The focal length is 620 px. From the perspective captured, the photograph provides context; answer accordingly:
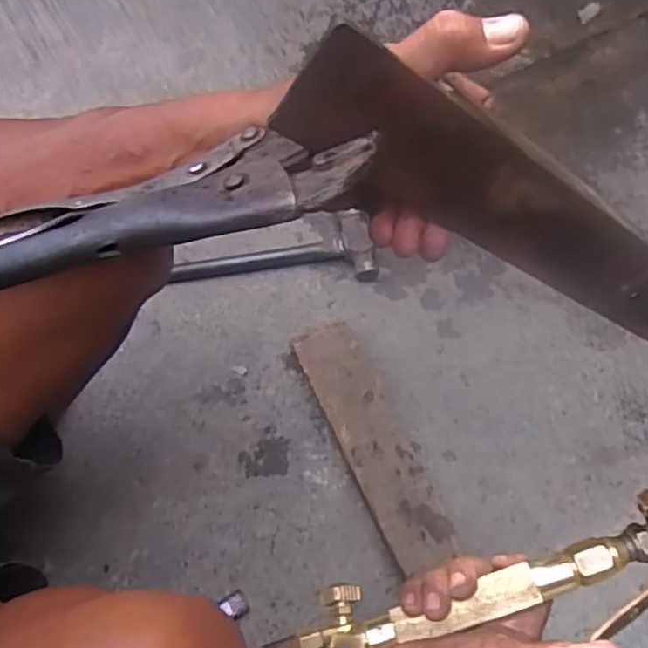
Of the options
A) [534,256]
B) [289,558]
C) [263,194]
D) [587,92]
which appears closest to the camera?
[263,194]

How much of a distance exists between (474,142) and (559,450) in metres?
0.50

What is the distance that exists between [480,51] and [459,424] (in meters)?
0.49

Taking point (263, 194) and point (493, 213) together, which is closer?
point (263, 194)

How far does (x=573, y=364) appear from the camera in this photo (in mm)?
719

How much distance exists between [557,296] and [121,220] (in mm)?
612

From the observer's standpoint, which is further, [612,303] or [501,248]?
[612,303]

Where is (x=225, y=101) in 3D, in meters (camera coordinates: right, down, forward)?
(-0.047, -0.107, 0.301)

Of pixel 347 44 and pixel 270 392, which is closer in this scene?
pixel 347 44

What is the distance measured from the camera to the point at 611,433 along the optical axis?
68.9 cm

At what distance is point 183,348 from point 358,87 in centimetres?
53.2

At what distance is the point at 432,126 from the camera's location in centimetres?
26.4

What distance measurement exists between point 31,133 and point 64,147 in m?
0.02

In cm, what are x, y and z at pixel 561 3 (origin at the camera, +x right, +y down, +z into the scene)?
(35.7, -48.2, 94.6)

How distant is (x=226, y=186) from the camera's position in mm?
266

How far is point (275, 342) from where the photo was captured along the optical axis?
2.399ft

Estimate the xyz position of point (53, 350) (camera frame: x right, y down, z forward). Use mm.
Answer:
(-182, 18, 420)

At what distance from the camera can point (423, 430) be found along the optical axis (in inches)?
27.27

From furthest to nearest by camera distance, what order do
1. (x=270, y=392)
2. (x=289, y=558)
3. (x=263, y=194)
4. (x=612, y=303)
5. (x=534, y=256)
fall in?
(x=270, y=392), (x=289, y=558), (x=612, y=303), (x=534, y=256), (x=263, y=194)

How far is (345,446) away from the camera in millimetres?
639

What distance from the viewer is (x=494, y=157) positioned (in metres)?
0.28

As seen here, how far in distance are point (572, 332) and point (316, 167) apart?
56.3 cm

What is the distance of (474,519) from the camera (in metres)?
0.65
